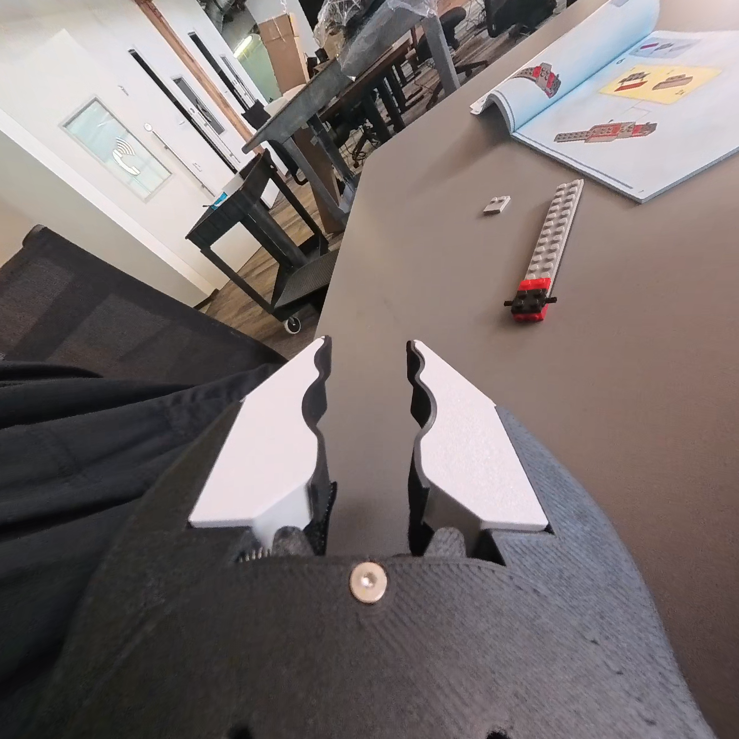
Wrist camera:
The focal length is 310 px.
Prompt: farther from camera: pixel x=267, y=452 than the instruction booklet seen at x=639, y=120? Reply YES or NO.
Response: NO

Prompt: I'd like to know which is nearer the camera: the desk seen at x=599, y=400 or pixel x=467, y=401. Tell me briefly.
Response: The nearer one is pixel x=467, y=401.

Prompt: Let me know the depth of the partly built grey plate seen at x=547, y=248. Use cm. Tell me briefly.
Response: Roughly 19.9cm from the viewpoint.

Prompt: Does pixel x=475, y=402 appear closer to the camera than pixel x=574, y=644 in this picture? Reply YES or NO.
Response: NO

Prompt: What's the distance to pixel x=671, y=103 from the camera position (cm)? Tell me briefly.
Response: 21.4cm.

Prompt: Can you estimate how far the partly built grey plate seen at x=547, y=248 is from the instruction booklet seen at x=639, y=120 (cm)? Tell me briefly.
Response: approx 13.1cm

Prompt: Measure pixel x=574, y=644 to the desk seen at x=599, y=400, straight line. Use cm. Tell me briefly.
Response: 12.3cm or so.

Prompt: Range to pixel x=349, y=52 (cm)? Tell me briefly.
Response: 134.9cm from the camera.

